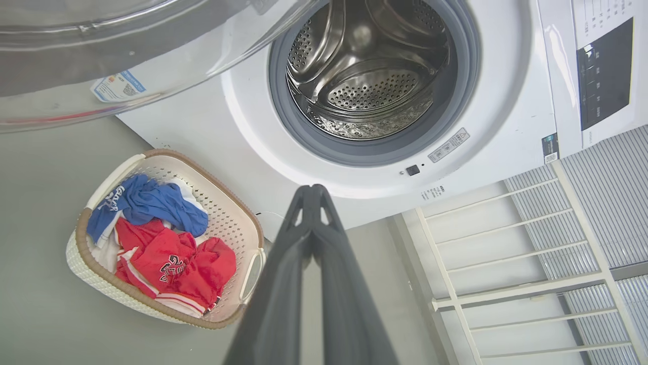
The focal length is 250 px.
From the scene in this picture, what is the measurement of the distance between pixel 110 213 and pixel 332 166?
16.22 inches

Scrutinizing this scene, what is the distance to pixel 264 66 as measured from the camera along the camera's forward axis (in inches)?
16.54

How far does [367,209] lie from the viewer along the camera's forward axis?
59.2cm

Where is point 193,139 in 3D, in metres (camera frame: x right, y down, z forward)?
(-0.264, -0.076, 0.514)

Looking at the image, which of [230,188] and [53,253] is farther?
[230,188]

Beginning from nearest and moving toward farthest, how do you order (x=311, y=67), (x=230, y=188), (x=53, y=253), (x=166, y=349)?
(x=53, y=253)
(x=166, y=349)
(x=230, y=188)
(x=311, y=67)

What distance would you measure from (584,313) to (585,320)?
48 millimetres

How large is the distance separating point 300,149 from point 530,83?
1.336 ft

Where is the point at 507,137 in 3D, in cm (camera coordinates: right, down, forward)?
(33.0, -6.9, 42.8)

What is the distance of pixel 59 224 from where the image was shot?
38.9cm

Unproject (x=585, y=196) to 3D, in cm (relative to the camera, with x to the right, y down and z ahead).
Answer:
(136.0, 10.6, 120.0)

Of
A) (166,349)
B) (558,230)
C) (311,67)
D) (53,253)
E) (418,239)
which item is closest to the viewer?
(53,253)

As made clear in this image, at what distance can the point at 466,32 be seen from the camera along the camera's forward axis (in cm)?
35.2

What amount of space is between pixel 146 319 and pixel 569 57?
2.690 feet

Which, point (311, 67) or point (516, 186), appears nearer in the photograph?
point (311, 67)

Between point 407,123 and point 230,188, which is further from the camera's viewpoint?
point 230,188

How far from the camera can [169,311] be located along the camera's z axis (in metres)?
0.347

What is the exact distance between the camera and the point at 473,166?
1.566ft

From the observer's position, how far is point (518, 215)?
1404mm

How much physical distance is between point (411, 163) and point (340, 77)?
418 millimetres

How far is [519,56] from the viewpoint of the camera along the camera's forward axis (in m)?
0.351

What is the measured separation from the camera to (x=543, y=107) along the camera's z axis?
0.387m

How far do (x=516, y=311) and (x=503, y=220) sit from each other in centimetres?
49.9
